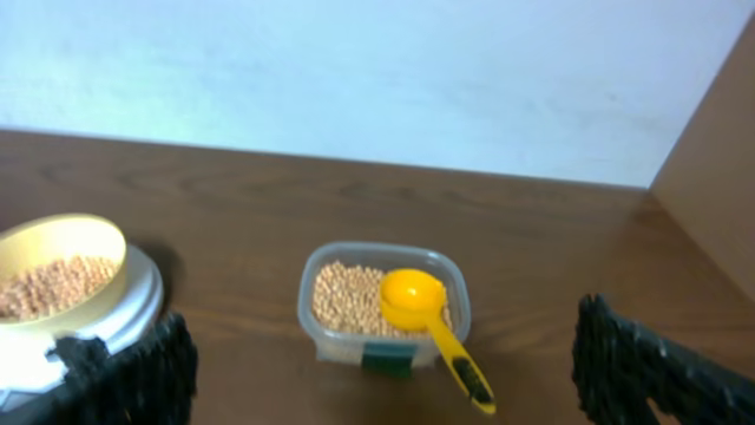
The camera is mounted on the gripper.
fingertip plane to the yellow scoop located at (413, 293): 24.1 cm.
forward TCP travel left to the scale located at (32, 376): 15.5 cm.
distance from camera to the bowl located at (53, 237): 36.7 cm.
end effector lateral offset to the bowl located at (53, 237): Left 31.1 cm.
Up/down (gripper camera) from the tool axis to the scale located at (32, 376): Down.
the scale located at (32, 376) side relative to gripper (left/right): Left.
lateral gap from the gripper to the yellow scoop located at (413, 293): Right 3.8 cm.
